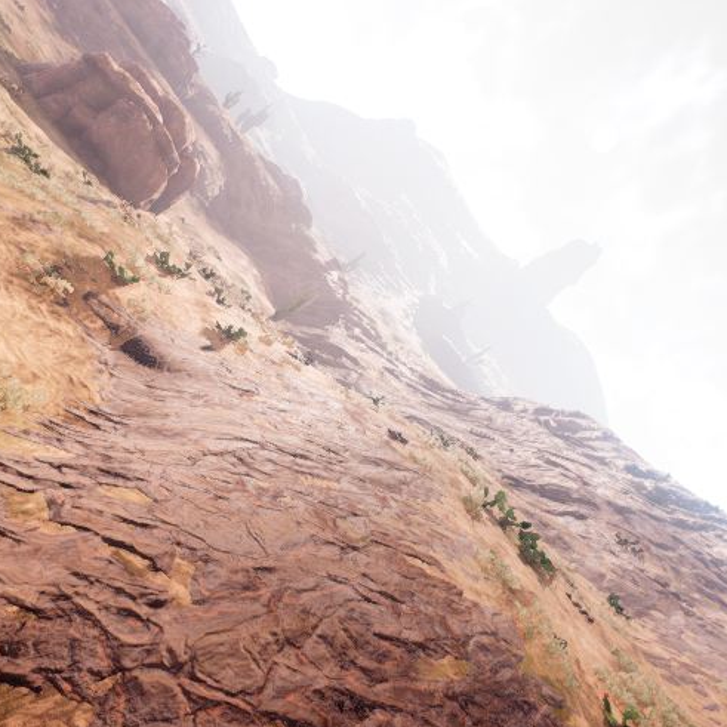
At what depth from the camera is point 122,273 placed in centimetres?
991

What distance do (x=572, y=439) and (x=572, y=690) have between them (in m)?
45.2

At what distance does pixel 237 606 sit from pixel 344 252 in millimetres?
78327

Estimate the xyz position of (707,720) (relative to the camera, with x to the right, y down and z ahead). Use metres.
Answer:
(6.98, 7.28, 9.66)

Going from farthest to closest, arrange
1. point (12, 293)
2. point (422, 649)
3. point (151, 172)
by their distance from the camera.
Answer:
1. point (151, 172)
2. point (12, 293)
3. point (422, 649)

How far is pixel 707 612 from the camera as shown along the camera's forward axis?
18562mm

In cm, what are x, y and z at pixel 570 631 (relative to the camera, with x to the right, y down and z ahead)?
(322, 419, 738)

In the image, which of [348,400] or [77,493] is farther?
[348,400]

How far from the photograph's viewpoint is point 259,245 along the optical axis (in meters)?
54.4

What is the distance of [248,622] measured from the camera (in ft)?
13.5

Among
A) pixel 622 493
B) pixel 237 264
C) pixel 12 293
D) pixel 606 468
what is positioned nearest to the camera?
pixel 12 293

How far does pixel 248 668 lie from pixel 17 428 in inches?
154

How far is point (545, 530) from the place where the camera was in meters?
18.5

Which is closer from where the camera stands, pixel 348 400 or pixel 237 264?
pixel 348 400

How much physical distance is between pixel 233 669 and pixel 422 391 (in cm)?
4531

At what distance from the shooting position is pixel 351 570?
5302 mm

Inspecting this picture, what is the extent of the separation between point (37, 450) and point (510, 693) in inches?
221

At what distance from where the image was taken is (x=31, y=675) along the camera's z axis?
2.95 meters

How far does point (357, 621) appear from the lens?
471 centimetres

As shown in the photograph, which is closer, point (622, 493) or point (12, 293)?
point (12, 293)

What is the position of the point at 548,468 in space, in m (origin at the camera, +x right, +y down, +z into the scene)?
(11.11, 6.38, 28.76)

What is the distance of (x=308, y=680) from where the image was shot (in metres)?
3.90

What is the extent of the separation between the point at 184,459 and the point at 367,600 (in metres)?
2.94
